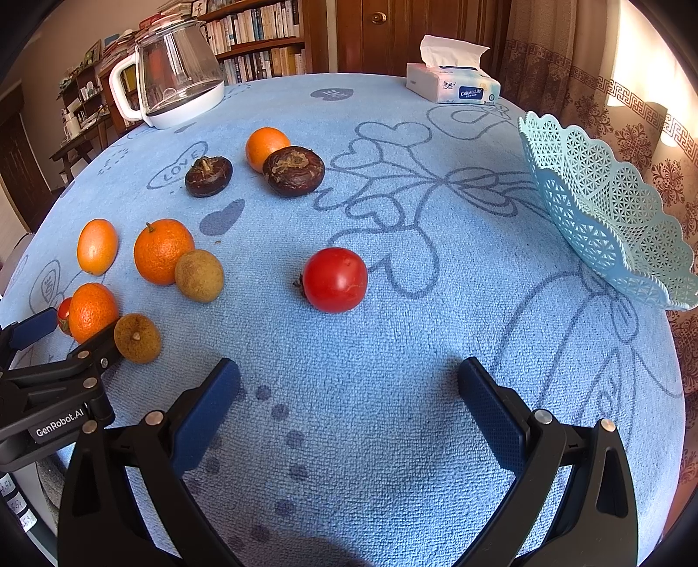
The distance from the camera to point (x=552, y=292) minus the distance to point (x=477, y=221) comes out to -30 millimetres.
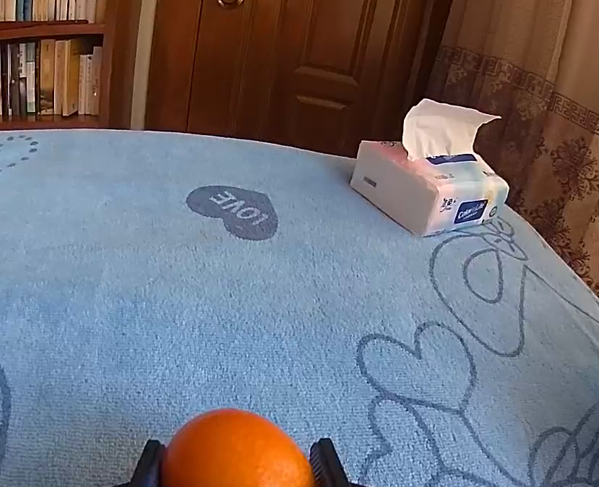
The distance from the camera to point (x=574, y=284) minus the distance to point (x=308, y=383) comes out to 178 millimetres.
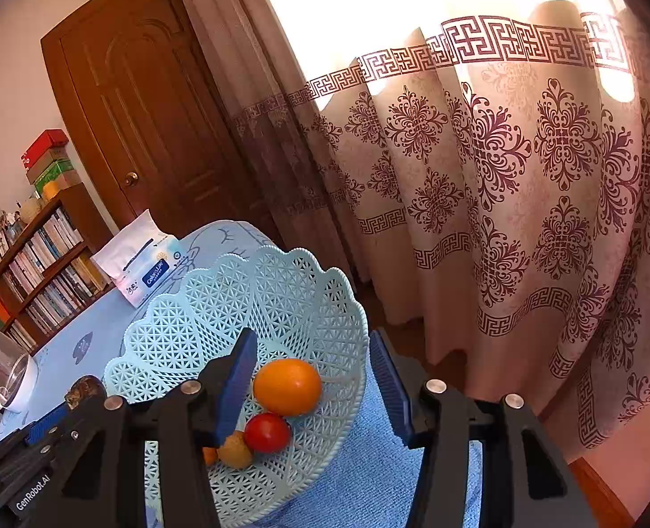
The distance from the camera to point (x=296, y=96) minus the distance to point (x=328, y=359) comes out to 625 millimetres.
